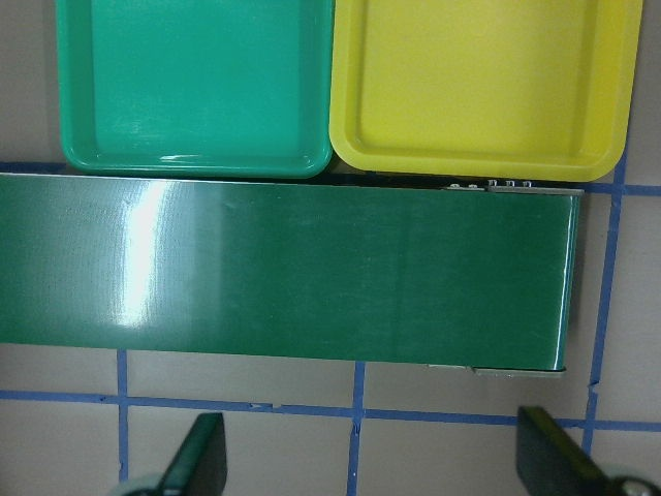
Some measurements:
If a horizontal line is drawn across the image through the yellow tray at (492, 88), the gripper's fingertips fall below it.
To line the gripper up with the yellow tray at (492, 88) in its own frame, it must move 174 mm up.
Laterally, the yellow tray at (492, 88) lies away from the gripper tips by 136 mm right.
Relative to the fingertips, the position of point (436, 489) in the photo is lower.
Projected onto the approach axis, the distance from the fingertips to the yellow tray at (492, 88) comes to 311 mm.
